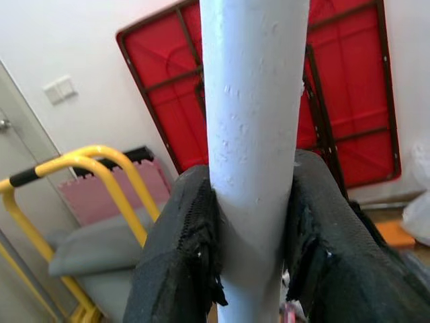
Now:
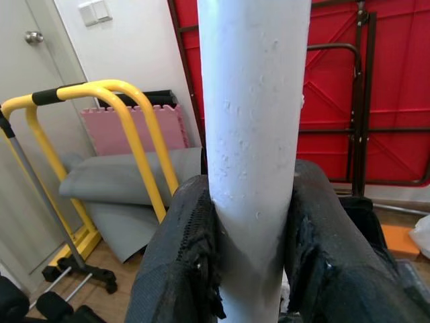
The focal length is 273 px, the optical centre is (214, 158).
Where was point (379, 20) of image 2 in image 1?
[315, 49]
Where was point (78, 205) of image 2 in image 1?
[70, 283]
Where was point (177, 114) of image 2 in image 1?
[157, 167]
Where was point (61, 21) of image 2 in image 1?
[27, 104]
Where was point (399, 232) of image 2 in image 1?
[390, 227]
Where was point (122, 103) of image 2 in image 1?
[103, 166]
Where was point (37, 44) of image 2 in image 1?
[5, 131]
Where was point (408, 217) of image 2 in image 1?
[394, 211]
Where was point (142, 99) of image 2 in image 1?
[122, 158]
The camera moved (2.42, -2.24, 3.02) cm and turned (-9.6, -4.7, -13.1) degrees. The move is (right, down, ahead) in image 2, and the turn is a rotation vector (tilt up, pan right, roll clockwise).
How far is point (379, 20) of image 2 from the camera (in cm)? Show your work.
In image 1: (315, 49)
Lens distortion: small
With the camera's turn undone = (315, 49) rotated by (9.6, 4.7, 13.1) degrees = (382, 19)
Parallax in x = 382 − 379 = 3 px, too small to triangulate
Estimated depth ≈ 75.1 cm
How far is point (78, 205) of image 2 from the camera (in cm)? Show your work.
In image 1: (70, 283)
Lens distortion: small
With the camera's turn undone = (70, 283) rotated by (9.6, 4.7, 13.1) degrees = (86, 198)
Parallax in x = 86 − 78 = 8 px, too small to triangulate
Estimated depth ≈ 120.3 cm
